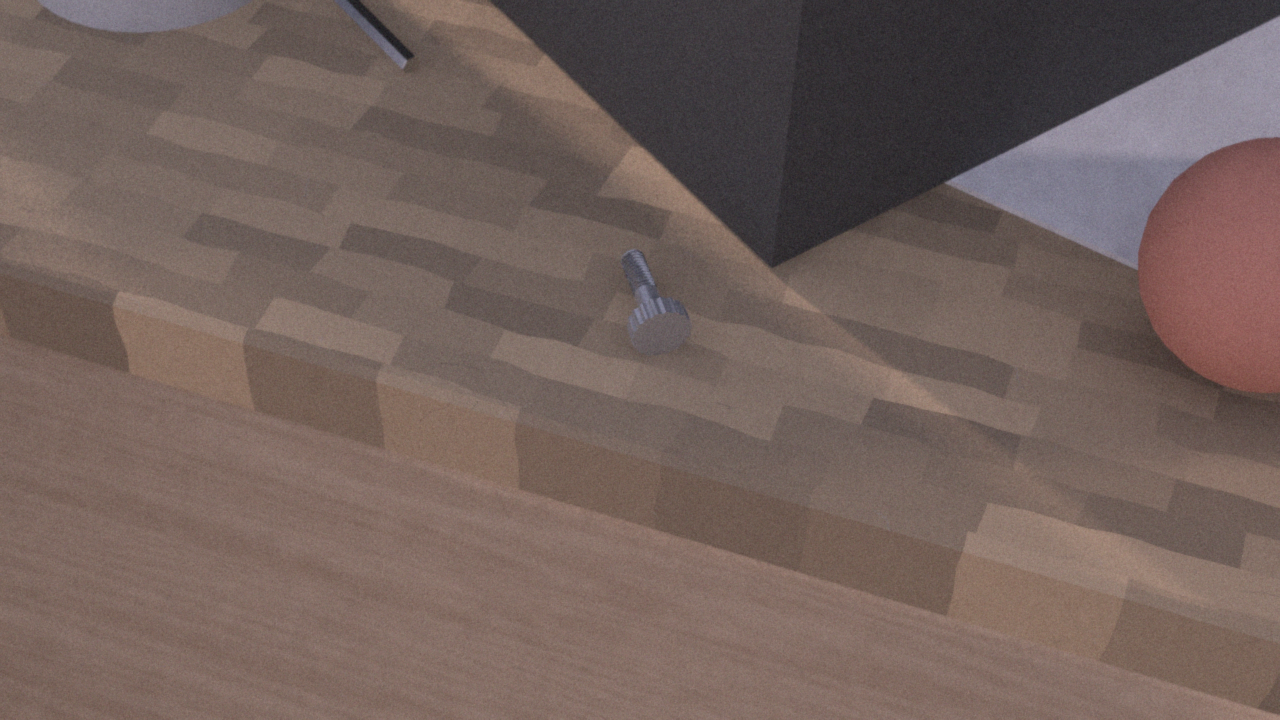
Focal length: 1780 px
<question>Measure the straight-line distance from the point at <699, 700> to the bolt at <653, 312>. (in cm)</question>
<answer>71.8 centimetres</answer>
<question>Of the two, the bolt at <653, 312> and the point at <699, 700>, which is closest to the camera?</question>
<answer>The bolt at <653, 312></answer>
<question>What is the depth value of the point at <802, 242> (cm)?</question>
<answer>43.2 centimetres</answer>
<question>Straight-line distance, the point at <703, 492> to the point at <1044, 11> (cm)?</question>
<answer>14.6 centimetres</answer>
<question>Depth of the point at <835, 218> from the viewer (cm)?</question>
<answer>43.4 centimetres</answer>
<question>Estimate depth: the point at <1097, 448>. (in cm)</question>
<answer>39.9 centimetres</answer>
<question>Please tell me the depth of the point at <703, 492> as seen from the camera. (in cm)</question>
<answer>39.6 centimetres</answer>
<question>Give the depth of the point at <885, 191> relative to the camera. (in cm)</question>
<answer>44.0 centimetres</answer>
